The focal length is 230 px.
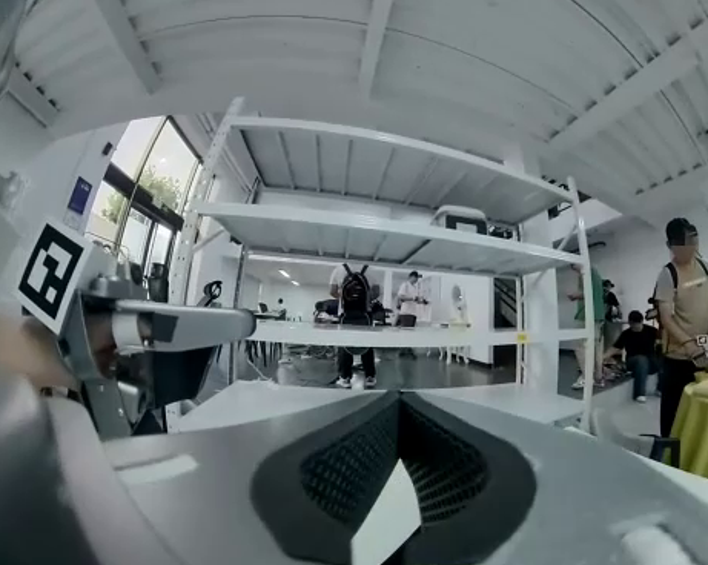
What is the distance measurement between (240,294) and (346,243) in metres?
0.69

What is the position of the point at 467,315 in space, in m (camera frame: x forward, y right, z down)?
(3.694, 1.963, 0.591)

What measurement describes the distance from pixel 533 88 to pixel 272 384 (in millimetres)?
2750

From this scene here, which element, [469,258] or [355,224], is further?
[469,258]

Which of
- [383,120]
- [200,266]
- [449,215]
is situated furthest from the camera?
[200,266]

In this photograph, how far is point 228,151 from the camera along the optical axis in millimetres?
5528

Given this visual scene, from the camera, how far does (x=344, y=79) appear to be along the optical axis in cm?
142.4

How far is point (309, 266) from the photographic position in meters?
6.58

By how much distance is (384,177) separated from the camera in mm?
1203

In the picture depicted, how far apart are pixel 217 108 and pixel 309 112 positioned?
873mm

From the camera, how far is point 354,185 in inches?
52.13

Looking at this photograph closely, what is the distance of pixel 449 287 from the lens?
443.1cm

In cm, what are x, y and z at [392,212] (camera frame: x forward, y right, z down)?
(147.3, 24.4, -46.2)

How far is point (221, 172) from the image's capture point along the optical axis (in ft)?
21.16

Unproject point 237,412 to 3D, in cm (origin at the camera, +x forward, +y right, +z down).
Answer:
(87.7, -50.0, 52.9)

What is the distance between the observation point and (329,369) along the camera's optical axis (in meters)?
3.41

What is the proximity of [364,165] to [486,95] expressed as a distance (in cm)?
132.1

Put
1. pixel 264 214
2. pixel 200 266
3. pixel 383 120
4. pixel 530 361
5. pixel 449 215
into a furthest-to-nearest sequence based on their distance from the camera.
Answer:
pixel 200 266
pixel 383 120
pixel 530 361
pixel 449 215
pixel 264 214

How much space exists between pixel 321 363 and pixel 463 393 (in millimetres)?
2937

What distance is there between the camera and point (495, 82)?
1.19 metres

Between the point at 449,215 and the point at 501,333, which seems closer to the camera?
the point at 501,333

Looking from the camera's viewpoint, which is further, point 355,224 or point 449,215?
point 449,215

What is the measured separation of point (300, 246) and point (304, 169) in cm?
42.5
